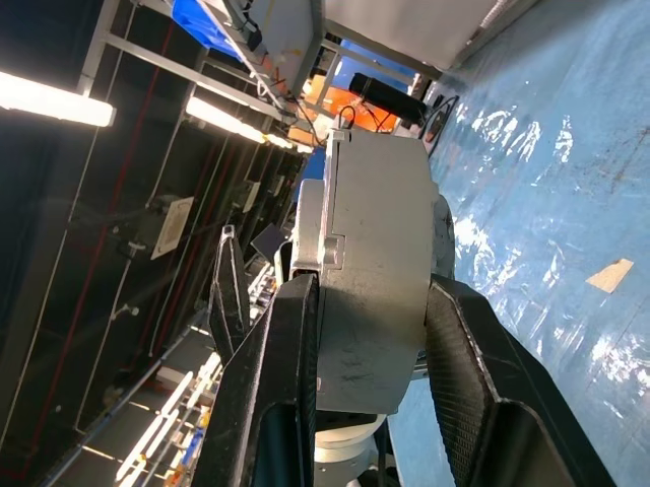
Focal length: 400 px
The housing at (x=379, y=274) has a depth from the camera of 9.1 centimeters.
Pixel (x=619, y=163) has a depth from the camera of 28.6 centimeters.
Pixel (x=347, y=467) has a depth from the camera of 24.8 centimeters.
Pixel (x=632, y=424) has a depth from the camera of 19.9 centimeters.
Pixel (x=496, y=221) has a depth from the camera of 43.9 centimeters.
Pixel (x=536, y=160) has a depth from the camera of 40.7 centimeters.
